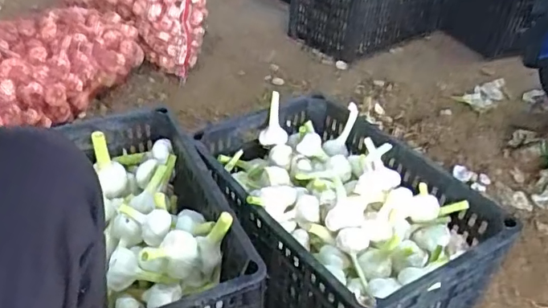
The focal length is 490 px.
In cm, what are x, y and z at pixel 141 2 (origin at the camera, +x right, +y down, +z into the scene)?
(-35.8, -40.2, 129.4)

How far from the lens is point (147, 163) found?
2.759 ft

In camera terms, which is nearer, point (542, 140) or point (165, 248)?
point (165, 248)

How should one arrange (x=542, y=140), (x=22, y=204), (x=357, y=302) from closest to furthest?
(x=22, y=204), (x=357, y=302), (x=542, y=140)

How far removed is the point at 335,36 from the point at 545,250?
3.224 feet

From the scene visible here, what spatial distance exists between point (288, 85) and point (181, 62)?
1.106ft

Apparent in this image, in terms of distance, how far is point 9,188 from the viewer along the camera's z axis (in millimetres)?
305

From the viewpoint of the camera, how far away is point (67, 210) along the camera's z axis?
0.31 m

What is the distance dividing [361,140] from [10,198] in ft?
2.36

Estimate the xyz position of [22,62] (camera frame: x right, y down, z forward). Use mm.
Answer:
(-571, -209, 1063)

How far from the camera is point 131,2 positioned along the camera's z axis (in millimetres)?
1316

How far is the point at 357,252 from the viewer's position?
0.71 m

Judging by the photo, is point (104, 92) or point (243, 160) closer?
point (243, 160)

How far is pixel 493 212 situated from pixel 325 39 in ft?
3.69

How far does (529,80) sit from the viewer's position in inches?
65.72

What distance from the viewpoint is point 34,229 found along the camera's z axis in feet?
1.01

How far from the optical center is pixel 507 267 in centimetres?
97.7

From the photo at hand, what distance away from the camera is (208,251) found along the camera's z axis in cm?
67.8

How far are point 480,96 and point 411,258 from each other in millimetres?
1006

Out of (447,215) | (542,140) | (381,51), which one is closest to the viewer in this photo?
(447,215)

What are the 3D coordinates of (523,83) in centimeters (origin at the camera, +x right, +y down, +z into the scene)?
(78.1, -22.0, 168.3)

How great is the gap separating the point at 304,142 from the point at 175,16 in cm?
66.1
